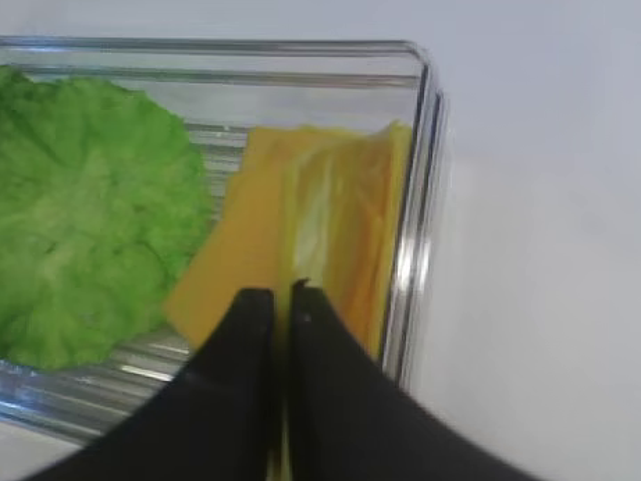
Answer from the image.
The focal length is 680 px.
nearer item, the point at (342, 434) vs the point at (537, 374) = The point at (342, 434)
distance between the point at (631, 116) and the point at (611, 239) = 1.8 in
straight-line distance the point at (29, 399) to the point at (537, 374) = 7.9 in
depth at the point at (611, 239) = 9.4 in
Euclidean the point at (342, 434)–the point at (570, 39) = 8.8 in
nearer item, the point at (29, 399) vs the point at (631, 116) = The point at (631, 116)
